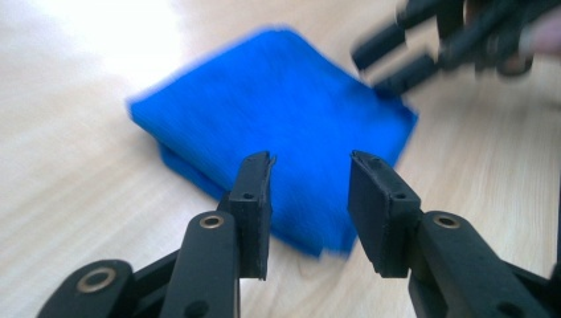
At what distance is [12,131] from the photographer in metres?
0.17

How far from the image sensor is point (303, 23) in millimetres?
304

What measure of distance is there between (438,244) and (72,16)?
310 millimetres

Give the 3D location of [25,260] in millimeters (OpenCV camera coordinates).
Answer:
(-119, 47, 133)

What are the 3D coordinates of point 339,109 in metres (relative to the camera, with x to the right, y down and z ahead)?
(0.043, -0.036, 0.211)

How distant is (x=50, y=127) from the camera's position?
0.18 meters

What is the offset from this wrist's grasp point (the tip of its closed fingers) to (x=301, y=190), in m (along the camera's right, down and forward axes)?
(0.002, 0.010, 0.049)

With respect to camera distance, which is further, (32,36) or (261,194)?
(32,36)

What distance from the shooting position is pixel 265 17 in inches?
11.66

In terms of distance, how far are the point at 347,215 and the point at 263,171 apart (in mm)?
89

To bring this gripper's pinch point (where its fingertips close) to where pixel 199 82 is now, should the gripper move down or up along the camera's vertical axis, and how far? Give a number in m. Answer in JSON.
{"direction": "up", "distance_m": 0.056}

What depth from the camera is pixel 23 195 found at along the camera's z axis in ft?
0.49

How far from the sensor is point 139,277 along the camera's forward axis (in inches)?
2.41

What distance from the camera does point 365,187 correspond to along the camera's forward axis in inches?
3.48

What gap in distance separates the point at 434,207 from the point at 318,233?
9.7cm

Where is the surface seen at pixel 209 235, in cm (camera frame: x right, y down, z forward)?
(-1.6, 1.7, 6.4)

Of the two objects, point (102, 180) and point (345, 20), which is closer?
point (102, 180)

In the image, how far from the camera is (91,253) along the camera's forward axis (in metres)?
0.14

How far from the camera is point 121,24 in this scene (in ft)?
0.81

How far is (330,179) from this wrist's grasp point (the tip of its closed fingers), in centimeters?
6.2

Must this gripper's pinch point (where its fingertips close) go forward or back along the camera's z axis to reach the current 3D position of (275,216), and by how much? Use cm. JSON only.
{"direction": "forward", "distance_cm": 3.9}

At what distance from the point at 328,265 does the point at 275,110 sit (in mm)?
103

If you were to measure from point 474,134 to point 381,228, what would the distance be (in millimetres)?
226

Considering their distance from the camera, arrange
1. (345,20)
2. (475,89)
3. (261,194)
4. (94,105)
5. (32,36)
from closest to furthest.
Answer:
(261,194), (94,105), (32,36), (475,89), (345,20)

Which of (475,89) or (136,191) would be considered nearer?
(136,191)

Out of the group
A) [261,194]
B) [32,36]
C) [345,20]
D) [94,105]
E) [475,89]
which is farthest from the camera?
[345,20]

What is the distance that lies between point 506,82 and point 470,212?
20.0cm
